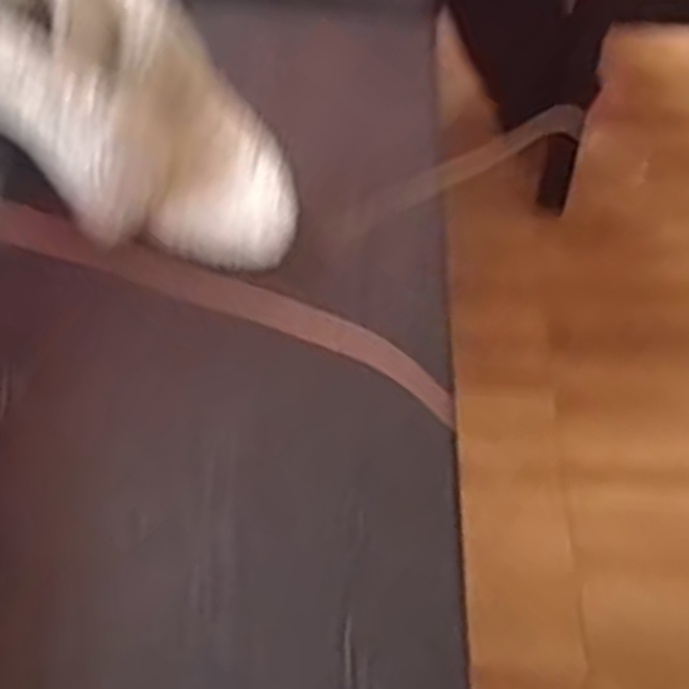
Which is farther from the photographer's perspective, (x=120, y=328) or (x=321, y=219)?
(x=321, y=219)

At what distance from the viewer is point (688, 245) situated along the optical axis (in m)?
1.455

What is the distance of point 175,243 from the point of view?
19.03 inches

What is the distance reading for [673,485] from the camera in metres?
1.263

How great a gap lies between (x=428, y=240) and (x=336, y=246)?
0.048 meters

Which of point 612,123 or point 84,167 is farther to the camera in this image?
point 612,123

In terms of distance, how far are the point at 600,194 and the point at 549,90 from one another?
0.575ft

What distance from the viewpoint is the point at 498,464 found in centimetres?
126.4

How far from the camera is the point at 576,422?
1296 millimetres

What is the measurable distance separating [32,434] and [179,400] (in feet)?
0.218

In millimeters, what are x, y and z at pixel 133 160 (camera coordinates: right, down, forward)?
(-97, -84, 461)

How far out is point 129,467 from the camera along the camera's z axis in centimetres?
41.3

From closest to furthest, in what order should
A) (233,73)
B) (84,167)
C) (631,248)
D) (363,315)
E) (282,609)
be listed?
(282,609) < (84,167) < (363,315) < (233,73) < (631,248)

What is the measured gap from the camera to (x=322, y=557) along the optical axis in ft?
1.379

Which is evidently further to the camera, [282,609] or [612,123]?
[612,123]

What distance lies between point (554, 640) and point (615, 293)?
1.575 ft

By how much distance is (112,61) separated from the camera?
1.596 feet

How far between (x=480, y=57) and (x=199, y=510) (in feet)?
3.515

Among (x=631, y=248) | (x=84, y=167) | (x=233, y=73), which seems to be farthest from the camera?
(x=631, y=248)

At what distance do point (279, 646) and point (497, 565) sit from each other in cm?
83.0

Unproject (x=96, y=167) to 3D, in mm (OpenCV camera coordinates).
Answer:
(-112, -80, 453)

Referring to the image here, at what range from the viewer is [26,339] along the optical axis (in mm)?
411

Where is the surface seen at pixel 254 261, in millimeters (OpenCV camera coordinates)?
(-44, -39, 487)
